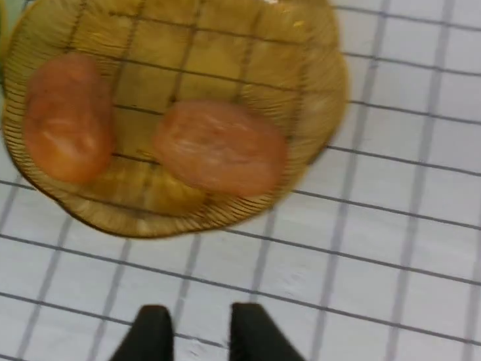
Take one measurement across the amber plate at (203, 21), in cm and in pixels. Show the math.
Physical span ≈ 25.0 cm
Edges: (4, 92), (347, 92)
Span in the image = 347 - 4 = 343 px
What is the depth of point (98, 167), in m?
0.421
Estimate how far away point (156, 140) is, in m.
0.399
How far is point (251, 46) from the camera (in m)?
0.476
